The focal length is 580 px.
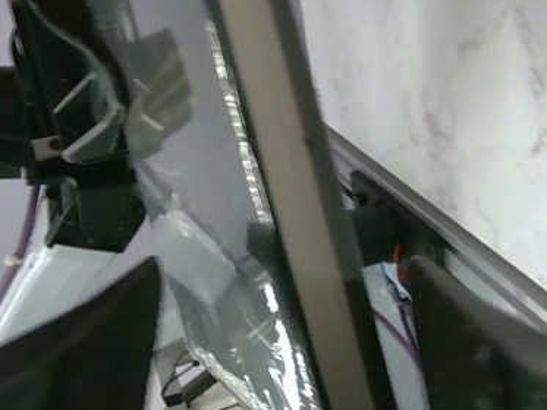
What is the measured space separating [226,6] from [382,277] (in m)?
0.56

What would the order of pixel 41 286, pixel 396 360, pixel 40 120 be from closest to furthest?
pixel 40 120 → pixel 41 286 → pixel 396 360

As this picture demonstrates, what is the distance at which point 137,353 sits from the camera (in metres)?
0.11

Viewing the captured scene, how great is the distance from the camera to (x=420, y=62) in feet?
1.50

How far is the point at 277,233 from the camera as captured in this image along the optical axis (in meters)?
0.11

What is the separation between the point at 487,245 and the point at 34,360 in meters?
0.40

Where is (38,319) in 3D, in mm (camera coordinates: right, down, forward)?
(-194, 95, 482)

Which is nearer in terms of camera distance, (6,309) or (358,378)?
(358,378)

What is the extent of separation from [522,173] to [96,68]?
269mm

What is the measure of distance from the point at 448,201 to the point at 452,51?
13.0cm

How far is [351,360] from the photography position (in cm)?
11.4

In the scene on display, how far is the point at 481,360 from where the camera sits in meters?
0.09

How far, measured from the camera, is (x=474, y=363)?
0.08 meters

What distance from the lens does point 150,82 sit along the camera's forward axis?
0.18m

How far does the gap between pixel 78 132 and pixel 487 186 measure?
0.28m

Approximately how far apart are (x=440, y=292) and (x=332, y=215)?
26 millimetres

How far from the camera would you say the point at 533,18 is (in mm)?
312

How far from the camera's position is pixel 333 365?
0.373 ft

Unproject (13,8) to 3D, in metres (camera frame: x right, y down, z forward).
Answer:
(-0.126, -0.096, 0.277)

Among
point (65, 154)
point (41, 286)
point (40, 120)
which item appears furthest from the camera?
point (41, 286)

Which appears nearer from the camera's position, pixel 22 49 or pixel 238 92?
pixel 238 92

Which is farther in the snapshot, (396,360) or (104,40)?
(396,360)

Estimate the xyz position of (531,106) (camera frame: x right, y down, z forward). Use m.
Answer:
(0.154, -0.059, 0.334)
